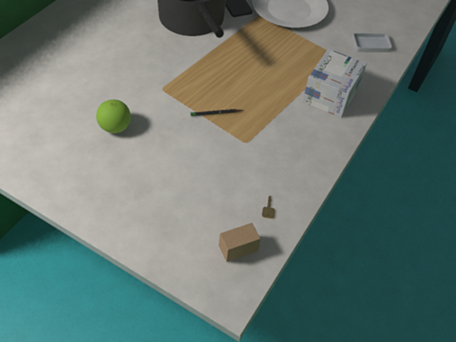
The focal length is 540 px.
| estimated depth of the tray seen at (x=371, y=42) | 5 feet |
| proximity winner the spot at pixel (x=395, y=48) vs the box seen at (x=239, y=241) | the box seen at (x=239, y=241) |
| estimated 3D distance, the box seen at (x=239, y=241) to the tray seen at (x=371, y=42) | 3 feet |
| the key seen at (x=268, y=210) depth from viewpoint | 4 feet |
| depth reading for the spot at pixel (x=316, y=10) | 5 feet |
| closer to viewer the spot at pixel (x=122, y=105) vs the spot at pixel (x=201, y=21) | the spot at pixel (x=122, y=105) |
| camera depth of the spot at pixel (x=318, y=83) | 4 feet |
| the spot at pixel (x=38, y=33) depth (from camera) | 5 feet |
